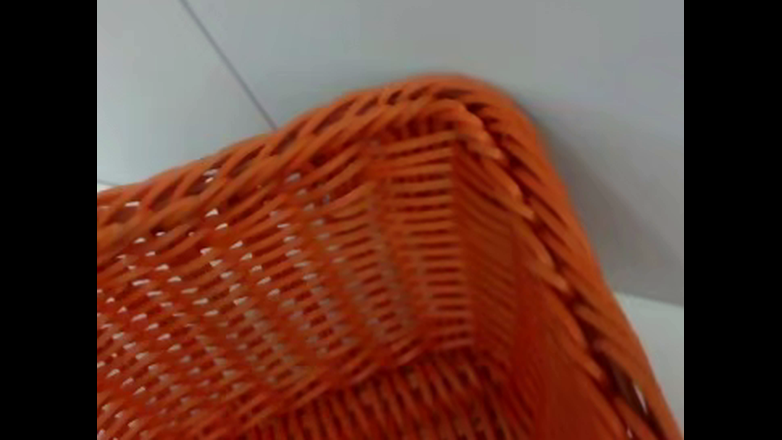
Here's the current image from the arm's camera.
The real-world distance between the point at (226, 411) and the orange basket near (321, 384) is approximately 3.7 cm.
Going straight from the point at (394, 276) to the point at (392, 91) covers 7.9 cm.
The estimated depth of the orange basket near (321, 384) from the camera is 35.7 cm.
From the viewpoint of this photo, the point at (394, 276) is 32.5 cm away.
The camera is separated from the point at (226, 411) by 36.3 cm.
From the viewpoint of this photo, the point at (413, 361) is 35.3 cm away.
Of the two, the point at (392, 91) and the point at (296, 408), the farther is the point at (296, 408).
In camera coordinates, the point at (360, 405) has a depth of 35.0 cm.
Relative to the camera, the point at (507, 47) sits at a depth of 23.8 cm.
